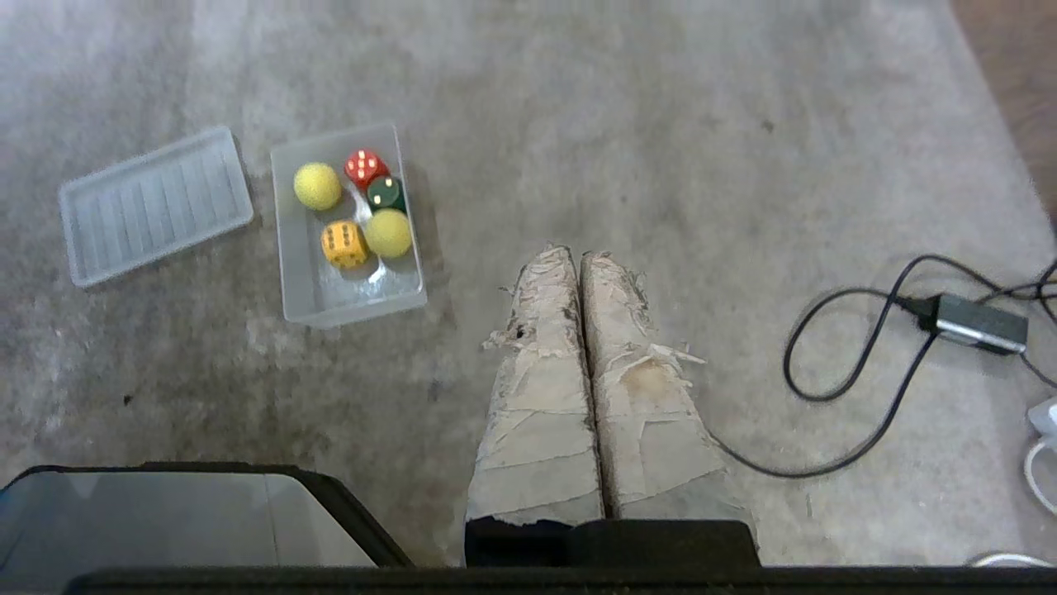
Before I do anything, I need to know how wide the die at (x=343, y=242) is. (Unit: centimeters) Digits only.
5.7
Along the viewing direction, how far away is the die at (x=343, y=242) (centimeters)? Digits only.
71.6
